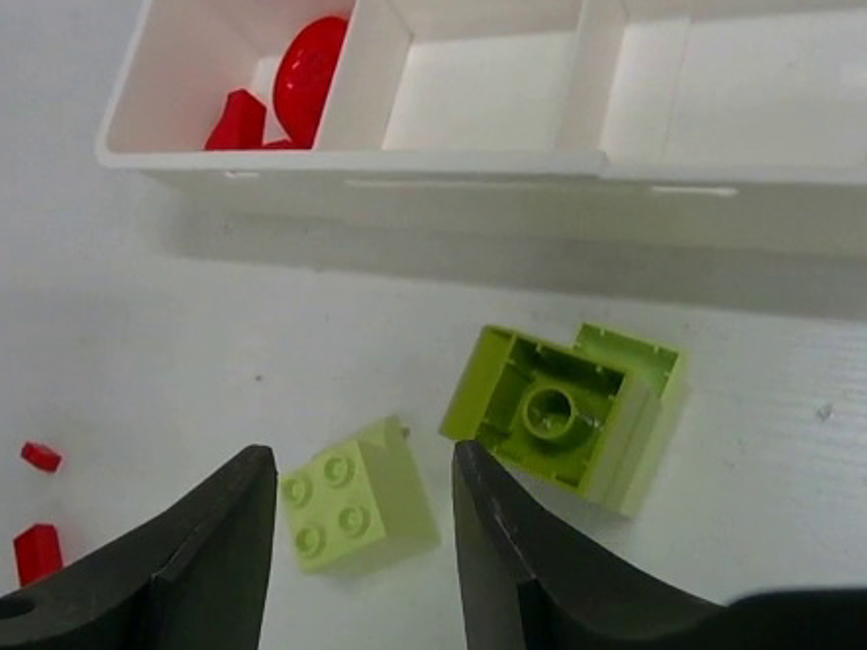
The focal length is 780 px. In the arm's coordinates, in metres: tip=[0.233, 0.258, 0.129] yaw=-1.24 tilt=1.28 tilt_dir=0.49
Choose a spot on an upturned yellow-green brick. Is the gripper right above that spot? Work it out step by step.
Upturned yellow-green brick: at (563, 413)
Spot straight below the gripper: (546, 530)
Offset right in the picture ≈ 0.025 m
Offset up in the picture ≈ 0.019 m
Picture right, in the arm's axes = (cos(yaw), sin(yaw)) = (cos(-1.24), sin(-1.24)) = (0.325, -0.946)
Picture up, in the arm's axes = (-sin(yaw), cos(yaw)) = (0.946, 0.325)
Move = offset right · picture right + offset up · picture up = 0.025 · (0.325, -0.946) + 0.019 · (0.946, 0.325) = (0.026, -0.017) m
New position = tip + move = (0.233, 0.258) + (0.026, -0.017) = (0.259, 0.241) m
Length of the move = √(0.026² + (-0.017)²) = 0.031 m
Lined up (within 0.02 m)? 0.031 ≥ 0.02, so no
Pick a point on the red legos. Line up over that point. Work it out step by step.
Red legos: at (308, 75)
Spot straight below the gripper: (546, 530)
Offset right in the picture ≈ -0.068 m
Offset up in the picture ≈ 0.177 m
Picture right, in the arm's axes = (cos(yaw), sin(yaw)) = (cos(-1.24), sin(-1.24)) = (0.325, -0.946)
Picture up, in the arm's axes = (-sin(yaw), cos(yaw)) = (0.946, 0.325)
Move = offset right · picture right + offset up · picture up = -0.068 · (0.325, -0.946) + 0.177 · (0.946, 0.325) = (0.145, 0.122) m
New position = tip + move = (0.233, 0.258) + (0.145, 0.122) = (0.378, 0.380) m
Length of the move = √(0.145² + 0.122²) = 0.189 m
Lined up before the move (within 0.02 m)? 0.189 ≥ 0.02, so no
